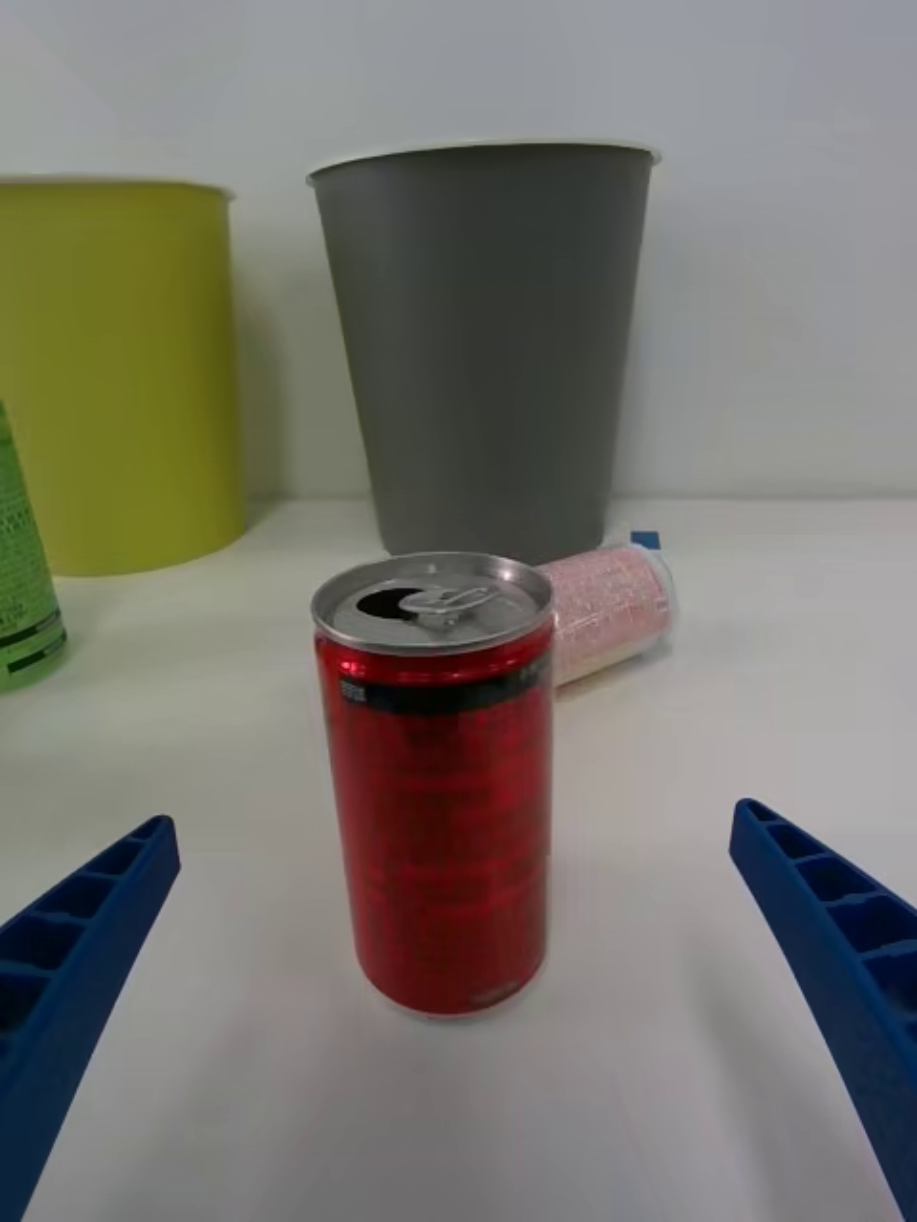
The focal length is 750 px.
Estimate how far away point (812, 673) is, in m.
0.34
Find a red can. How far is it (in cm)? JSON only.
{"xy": [440, 793], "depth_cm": 15.1}
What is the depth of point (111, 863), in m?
0.13
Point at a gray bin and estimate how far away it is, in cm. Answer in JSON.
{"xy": [488, 346], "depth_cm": 40.4}
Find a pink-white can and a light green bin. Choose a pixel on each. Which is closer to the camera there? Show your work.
Pink-white can: at (606, 606), depth ≈ 31.5 cm
Light green bin: at (121, 373), depth ≈ 44.1 cm
Comparison: 31.5 < 44.1
Answer: pink-white can
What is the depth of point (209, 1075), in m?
0.17
